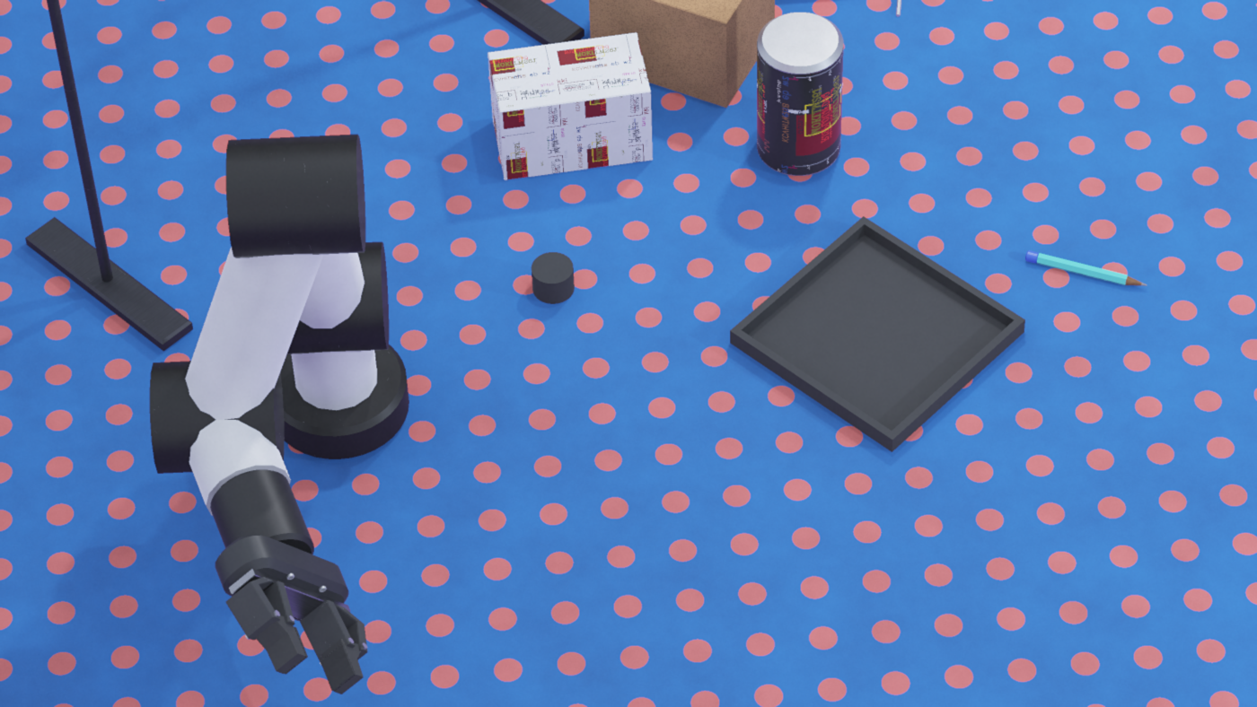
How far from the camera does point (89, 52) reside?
9.993 ft

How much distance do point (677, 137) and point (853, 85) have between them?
15.1 centimetres

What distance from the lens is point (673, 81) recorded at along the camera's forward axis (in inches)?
117.82

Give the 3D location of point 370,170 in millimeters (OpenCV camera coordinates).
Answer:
(-203, -144, 2954)

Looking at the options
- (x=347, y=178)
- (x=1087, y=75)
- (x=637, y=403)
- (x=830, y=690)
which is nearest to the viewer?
(x=347, y=178)

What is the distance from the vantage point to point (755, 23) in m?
2.985

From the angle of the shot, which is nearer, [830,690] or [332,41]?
[830,690]

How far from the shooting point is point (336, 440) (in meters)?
2.744

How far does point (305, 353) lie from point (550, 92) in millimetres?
328

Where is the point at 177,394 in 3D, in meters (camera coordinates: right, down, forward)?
(-0.310, 0.028, 2.582)

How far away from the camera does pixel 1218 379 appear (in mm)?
2795

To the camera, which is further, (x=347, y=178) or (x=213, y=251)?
(x=213, y=251)

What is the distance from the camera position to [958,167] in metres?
2.941

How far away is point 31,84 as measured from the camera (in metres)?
3.024

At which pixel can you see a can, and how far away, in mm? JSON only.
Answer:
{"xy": [799, 93], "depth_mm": 2863}

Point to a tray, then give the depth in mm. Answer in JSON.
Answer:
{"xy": [877, 333], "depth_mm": 2829}

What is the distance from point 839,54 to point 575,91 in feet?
0.677

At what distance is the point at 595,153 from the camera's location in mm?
2937

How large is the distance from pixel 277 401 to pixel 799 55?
515 mm
